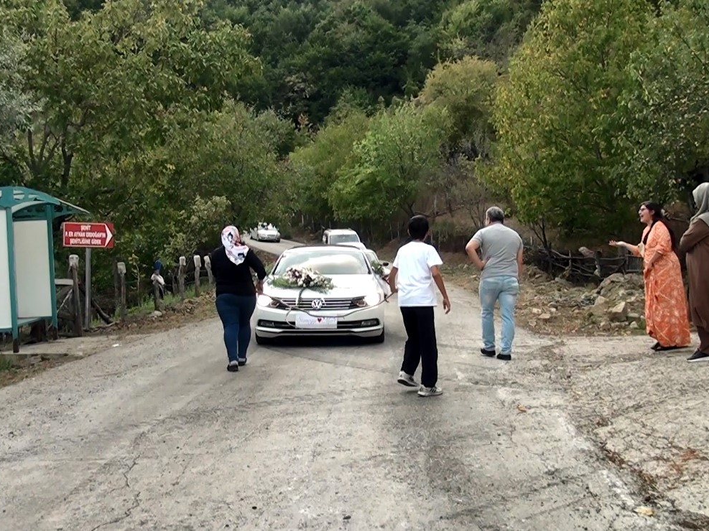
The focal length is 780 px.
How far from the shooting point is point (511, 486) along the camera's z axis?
5.21 meters

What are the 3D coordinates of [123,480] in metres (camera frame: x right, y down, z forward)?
(-1.66, 1.55, 5.58)

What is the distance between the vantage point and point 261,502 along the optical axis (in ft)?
16.5

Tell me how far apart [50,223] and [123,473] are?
8921 mm

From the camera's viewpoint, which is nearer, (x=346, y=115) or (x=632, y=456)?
(x=632, y=456)

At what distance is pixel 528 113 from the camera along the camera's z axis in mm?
25078

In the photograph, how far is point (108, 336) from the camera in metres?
14.5

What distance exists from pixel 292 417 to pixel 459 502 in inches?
101

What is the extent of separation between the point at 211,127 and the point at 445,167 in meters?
22.9

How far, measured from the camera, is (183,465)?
231 inches

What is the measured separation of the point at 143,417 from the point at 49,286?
6938 mm

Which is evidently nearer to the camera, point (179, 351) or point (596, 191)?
point (179, 351)

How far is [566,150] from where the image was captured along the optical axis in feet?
78.7

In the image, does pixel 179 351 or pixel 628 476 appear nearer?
pixel 628 476

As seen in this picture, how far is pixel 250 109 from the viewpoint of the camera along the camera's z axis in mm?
47465

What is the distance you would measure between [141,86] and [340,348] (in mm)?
7964

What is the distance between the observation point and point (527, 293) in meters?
20.9

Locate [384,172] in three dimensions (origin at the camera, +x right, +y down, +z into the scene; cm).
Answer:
(170, -525, 4394)

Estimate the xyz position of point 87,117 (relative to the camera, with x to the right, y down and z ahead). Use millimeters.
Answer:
(-5525, -3075, 16037)

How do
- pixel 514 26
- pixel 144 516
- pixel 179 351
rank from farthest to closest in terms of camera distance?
pixel 514 26 → pixel 179 351 → pixel 144 516

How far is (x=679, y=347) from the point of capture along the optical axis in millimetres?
9699

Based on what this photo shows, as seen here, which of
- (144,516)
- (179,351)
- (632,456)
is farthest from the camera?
(179,351)

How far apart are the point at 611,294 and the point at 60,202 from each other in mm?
11967
